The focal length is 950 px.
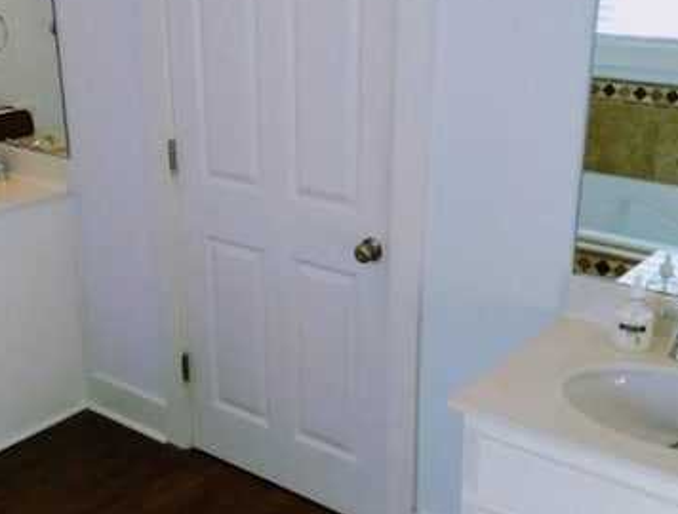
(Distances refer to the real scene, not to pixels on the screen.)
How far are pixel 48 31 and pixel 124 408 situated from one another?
51.3 inches

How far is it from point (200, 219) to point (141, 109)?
383 mm

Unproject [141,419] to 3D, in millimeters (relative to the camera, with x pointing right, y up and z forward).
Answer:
(-681, -562, 3269)

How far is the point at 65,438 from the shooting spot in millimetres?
3232

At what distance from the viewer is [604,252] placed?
2.09 meters

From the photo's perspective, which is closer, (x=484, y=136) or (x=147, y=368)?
(x=484, y=136)

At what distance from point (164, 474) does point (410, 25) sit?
1.64m

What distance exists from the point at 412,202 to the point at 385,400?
58 centimetres

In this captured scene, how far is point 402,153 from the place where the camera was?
2.31 metres

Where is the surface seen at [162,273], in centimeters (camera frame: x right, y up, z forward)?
(-55, -5, 297)

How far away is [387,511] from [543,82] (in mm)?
1275

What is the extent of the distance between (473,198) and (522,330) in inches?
13.0

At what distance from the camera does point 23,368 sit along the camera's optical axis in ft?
10.4

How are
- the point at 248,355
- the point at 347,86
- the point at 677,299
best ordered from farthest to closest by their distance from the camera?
1. the point at 248,355
2. the point at 347,86
3. the point at 677,299

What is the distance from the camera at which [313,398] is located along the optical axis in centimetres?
276

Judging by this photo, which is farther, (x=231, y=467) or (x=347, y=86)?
(x=231, y=467)

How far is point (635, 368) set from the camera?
1.93m

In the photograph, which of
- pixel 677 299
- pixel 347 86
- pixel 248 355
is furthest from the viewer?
pixel 248 355

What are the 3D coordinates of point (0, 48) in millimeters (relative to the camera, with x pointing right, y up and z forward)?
(-1163, 717, 3226)

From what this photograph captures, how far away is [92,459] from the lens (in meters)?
3.11

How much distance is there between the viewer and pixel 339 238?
8.32ft

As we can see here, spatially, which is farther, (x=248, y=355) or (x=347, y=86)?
(x=248, y=355)

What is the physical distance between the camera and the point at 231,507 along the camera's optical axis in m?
2.85
